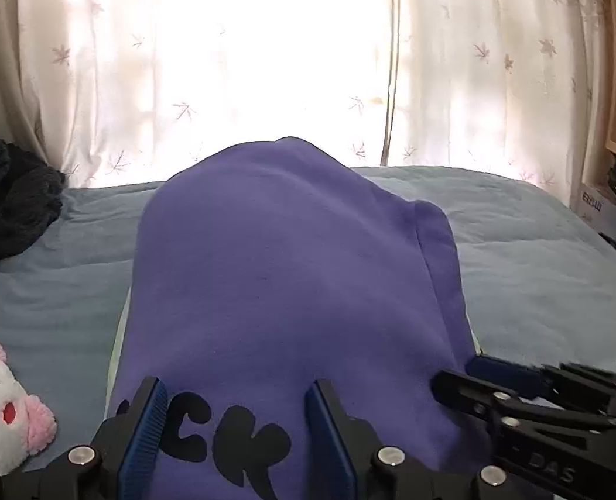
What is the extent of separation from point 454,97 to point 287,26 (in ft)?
1.989

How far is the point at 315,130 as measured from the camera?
1.173m

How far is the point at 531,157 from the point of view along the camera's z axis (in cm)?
122.4

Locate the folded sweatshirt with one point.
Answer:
[293,295]

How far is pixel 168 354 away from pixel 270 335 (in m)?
0.040

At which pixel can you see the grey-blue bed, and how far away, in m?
(539, 272), 0.695 m

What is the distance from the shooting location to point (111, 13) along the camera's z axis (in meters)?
0.835

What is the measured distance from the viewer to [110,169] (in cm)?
109.7

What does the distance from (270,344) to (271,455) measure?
0.044 m

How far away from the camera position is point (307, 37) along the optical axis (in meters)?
0.994

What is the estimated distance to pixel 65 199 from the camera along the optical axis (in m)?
0.853

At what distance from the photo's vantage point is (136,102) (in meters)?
1.012

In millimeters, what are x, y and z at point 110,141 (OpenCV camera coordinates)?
(-645, -391, 1057)

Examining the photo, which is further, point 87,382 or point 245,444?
point 87,382

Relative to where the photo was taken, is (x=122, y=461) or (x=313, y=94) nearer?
(x=122, y=461)

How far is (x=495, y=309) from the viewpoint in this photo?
584 millimetres

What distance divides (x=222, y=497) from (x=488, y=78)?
1395 mm

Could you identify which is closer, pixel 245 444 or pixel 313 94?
pixel 245 444

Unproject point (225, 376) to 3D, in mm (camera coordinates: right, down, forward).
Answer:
(-29, 45, 121)
